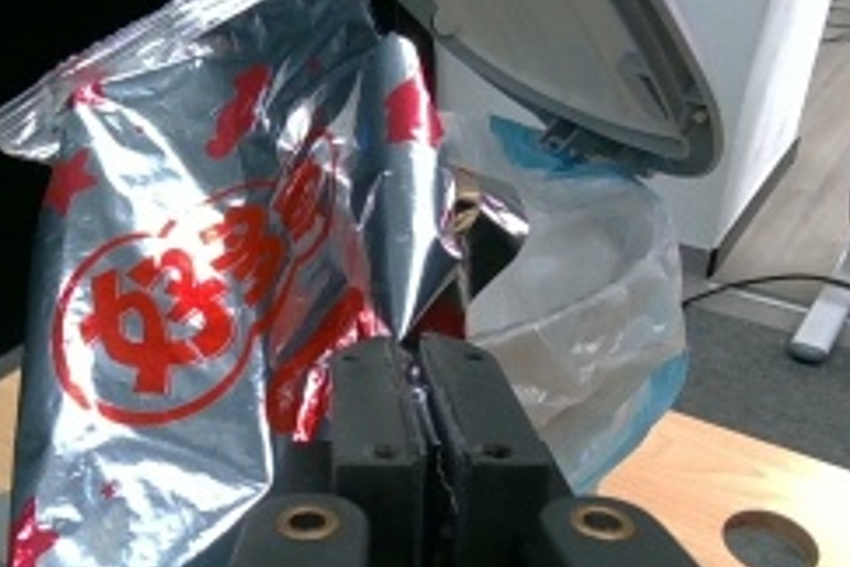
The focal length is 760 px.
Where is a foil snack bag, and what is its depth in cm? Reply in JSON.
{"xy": [232, 134], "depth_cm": 15.7}
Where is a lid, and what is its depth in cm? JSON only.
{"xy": [547, 8], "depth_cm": 24.3}
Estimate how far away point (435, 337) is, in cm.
11.8
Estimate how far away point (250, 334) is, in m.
0.137
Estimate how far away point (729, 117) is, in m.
1.623
